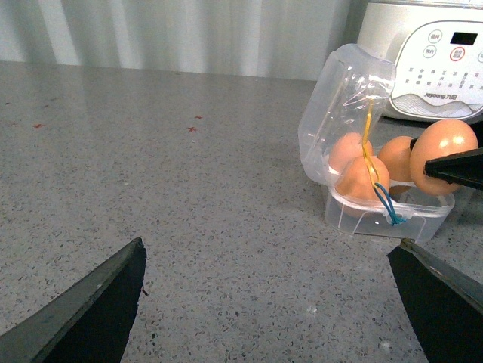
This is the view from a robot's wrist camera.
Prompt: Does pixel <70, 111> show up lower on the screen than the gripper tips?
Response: No

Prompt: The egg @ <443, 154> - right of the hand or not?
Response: Yes

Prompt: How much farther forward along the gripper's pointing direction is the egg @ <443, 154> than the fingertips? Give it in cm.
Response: 12.7 cm

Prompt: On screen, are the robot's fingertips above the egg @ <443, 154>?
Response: No

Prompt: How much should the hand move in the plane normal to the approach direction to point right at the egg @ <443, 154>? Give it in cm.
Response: 14.2 cm right, then 2.2 cm down

